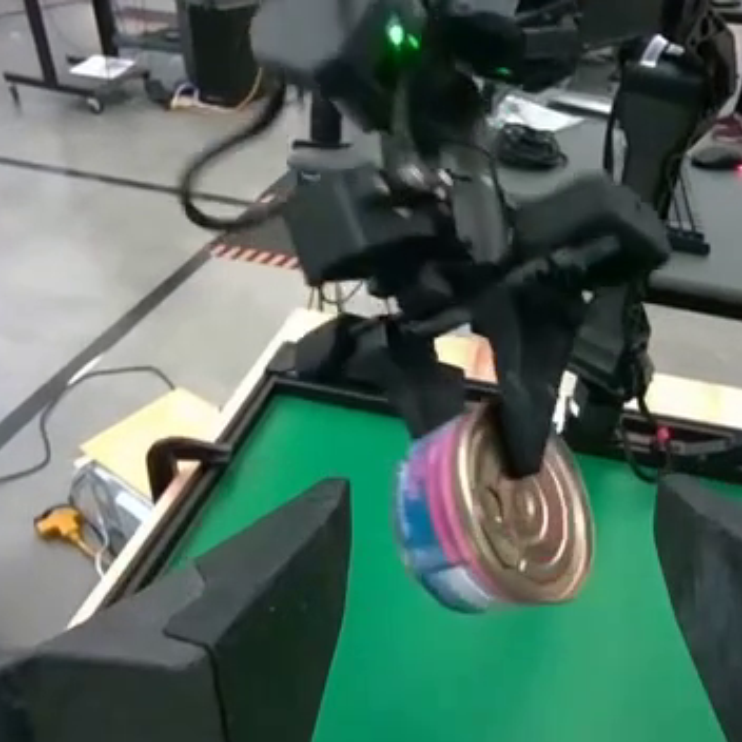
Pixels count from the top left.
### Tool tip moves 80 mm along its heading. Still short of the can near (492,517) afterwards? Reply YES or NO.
YES.

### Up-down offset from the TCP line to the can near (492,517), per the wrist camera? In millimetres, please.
81 mm down.

